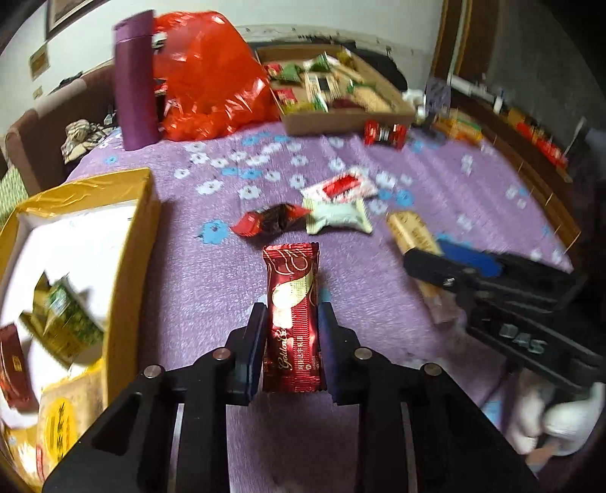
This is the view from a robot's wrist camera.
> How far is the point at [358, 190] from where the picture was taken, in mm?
It's about 212 mm away.
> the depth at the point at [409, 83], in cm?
Maybe 124.2 cm.
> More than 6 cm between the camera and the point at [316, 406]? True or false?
true
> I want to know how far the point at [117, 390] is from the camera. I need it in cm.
7.6 cm.
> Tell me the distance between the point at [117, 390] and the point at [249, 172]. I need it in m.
0.224 m or so.
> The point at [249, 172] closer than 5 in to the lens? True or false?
false
